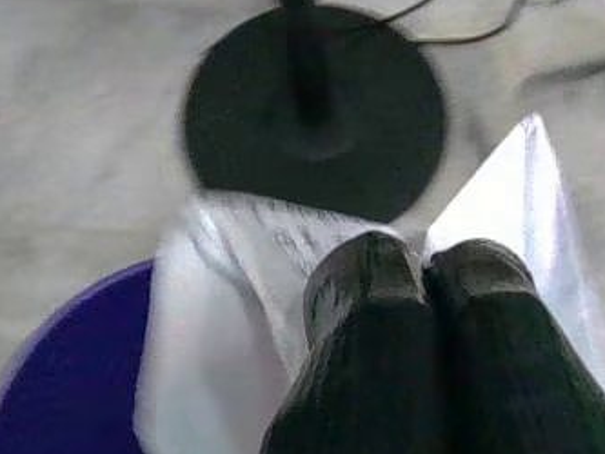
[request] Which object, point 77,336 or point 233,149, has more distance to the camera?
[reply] point 233,149
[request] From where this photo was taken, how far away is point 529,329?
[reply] 2.7 inches
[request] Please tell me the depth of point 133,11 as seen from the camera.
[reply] 34.3 inches
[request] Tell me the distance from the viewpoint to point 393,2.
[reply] 32.8 inches
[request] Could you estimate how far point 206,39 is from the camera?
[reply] 33.6 inches
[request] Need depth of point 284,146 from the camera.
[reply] 30.5 inches
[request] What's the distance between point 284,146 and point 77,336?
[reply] 15.0 inches
